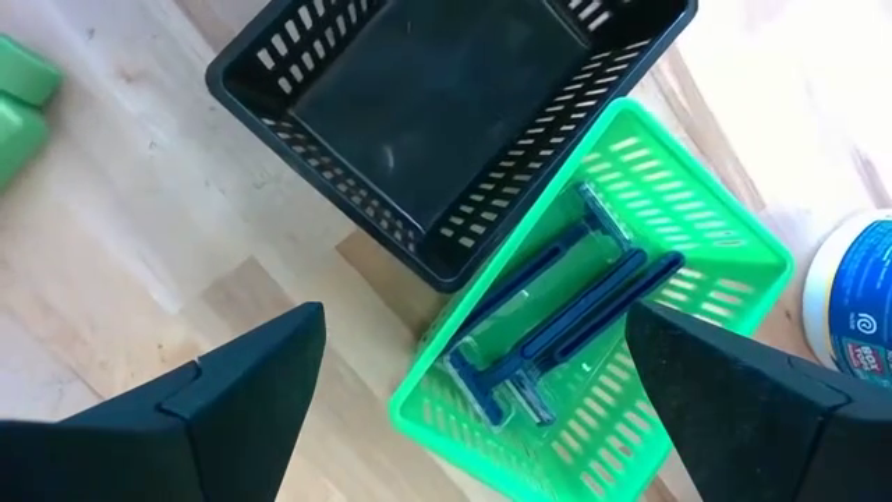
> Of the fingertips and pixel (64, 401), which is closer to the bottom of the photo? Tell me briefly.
Pixel (64, 401) is nearer the bottom of the photo than the fingertips.
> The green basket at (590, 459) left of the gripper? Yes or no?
No.
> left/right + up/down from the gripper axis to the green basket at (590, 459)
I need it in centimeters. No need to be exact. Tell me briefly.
The gripper should go 6 cm right and 11 cm down.
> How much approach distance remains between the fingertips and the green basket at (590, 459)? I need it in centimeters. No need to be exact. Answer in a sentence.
In the pointing direction, the distance still to close between the jaws and the green basket at (590, 459) is 7 cm.
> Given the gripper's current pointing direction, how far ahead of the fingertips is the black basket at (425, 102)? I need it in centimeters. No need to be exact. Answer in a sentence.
The forward offset of the black basket at (425, 102) from the gripper's fingertips along the gripper's axis is 12 cm.
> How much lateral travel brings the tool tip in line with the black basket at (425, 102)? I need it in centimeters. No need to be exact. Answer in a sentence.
The lateral move that lines the hand up with the black basket at (425, 102) is 2 cm left.
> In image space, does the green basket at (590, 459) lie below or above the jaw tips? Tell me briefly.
In the photo, the green basket at (590, 459) is below the jaw tips.
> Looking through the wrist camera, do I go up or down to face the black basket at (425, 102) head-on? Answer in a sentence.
For pointing at the black basket at (425, 102), the required shift in the wrist image is up.
